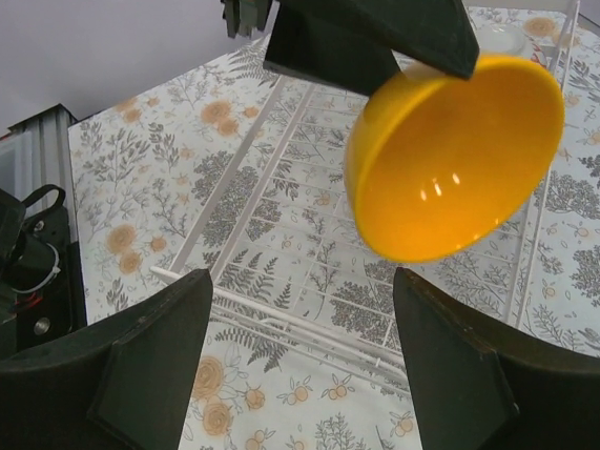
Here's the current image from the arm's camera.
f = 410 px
**Question:** What's nearer the fingertips, the rack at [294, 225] or the unloaded yellow-green bowl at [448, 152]?
**Answer:** unloaded yellow-green bowl

